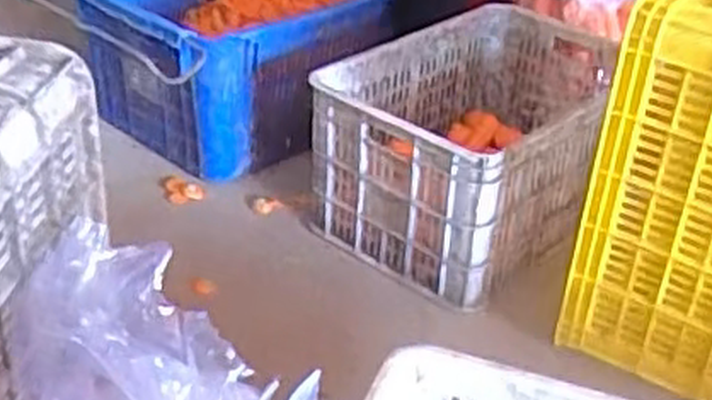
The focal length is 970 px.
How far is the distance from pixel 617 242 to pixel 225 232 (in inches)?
27.51

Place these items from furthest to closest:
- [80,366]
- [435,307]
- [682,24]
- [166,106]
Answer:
[166,106] → [435,307] → [682,24] → [80,366]

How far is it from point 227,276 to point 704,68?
0.834m

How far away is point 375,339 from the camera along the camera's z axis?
4.581ft

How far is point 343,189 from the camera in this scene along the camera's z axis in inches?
59.49

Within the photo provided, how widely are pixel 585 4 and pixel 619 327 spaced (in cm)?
64.7

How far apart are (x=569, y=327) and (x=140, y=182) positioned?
79.1 centimetres

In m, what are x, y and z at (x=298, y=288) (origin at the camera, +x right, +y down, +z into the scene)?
(-0.089, 0.140, 1.536)

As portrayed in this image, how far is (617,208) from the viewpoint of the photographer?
1.217 m

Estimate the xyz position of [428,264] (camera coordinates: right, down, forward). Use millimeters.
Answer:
(108, 96, 1436)

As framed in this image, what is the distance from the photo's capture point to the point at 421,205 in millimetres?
1395

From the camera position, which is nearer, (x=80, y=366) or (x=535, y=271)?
(x=80, y=366)

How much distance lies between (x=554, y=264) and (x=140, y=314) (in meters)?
0.883

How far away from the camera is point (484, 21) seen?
5.488 ft

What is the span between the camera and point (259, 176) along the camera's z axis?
1.679 metres

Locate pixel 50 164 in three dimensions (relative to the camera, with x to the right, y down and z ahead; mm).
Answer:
(-273, -32, 881)

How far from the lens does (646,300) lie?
1.242 meters

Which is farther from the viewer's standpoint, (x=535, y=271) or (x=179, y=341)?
(x=535, y=271)

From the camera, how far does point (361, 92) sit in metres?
1.557

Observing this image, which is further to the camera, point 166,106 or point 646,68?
point 166,106

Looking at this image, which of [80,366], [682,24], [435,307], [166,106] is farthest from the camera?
[166,106]

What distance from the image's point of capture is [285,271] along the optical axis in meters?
1.563

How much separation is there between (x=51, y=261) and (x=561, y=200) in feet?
2.839
